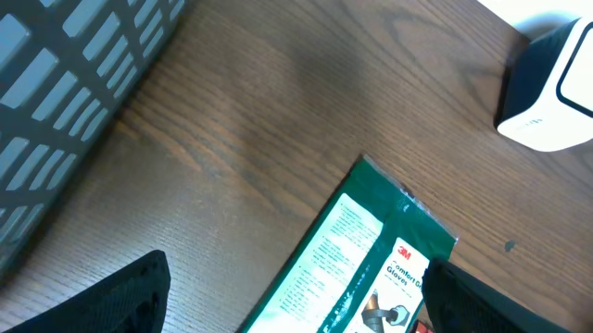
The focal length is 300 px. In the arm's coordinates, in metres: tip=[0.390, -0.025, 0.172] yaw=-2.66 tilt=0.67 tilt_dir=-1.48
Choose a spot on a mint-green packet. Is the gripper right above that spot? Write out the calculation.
Mint-green packet: at (345, 288)
Where the gripper would land: (239, 234)
Gap right in the picture ≈ 0.093 m
Gap up in the picture ≈ -0.047 m
Picture right, in the arm's axes = (cos(yaw), sin(yaw)) = (cos(-2.66), sin(-2.66)) = (-0.886, -0.463)
Picture up, in the arm's axes = (-sin(yaw), cos(yaw)) = (0.463, -0.886)
Move = gap right * picture right + gap up * picture up = 0.093 * (-0.886, -0.463) + (-0.047) * (0.463, -0.886) = (-0.104, -0.001) m
New position = tip + move = (0.390, -0.025) + (-0.104, -0.001) = (0.286, -0.026) m
Distance to move = sqrt((-0.104)^2 + (-0.001)^2) = 0.104 m
Lined up (within 0.02 m)? 0.104 >= 0.02, so no
